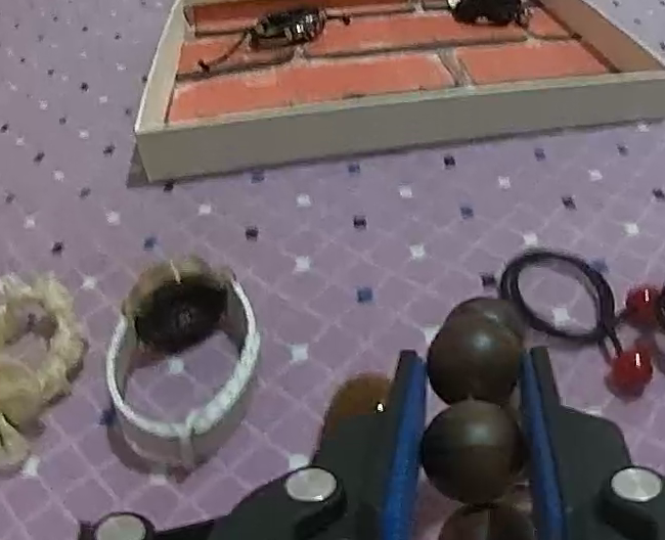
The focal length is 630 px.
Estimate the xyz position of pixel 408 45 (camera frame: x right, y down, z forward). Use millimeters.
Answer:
(55, -172, 461)

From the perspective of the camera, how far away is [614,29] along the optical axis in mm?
405

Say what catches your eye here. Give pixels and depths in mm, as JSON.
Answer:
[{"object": "shallow tray", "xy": [406, 123], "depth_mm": 343}, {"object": "white-strap watch", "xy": [182, 359], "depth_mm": 257}]

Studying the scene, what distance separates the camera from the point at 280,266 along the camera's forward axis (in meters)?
0.291

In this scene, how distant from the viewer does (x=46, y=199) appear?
1.149ft

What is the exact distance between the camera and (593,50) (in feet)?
1.448

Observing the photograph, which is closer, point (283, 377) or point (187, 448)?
point (187, 448)

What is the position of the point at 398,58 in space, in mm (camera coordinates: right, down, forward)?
(46, -155, 445)

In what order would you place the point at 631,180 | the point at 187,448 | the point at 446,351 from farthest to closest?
the point at 631,180
the point at 187,448
the point at 446,351

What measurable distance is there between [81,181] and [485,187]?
239 mm

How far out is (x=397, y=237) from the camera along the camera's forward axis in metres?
0.296

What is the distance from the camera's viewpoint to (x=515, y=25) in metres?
0.485

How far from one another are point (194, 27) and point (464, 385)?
0.488 meters

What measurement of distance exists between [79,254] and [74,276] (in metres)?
0.017

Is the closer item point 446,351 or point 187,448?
point 446,351

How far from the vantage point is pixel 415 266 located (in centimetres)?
28.1

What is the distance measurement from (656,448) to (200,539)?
17.9cm

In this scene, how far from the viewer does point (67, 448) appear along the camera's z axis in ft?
0.740
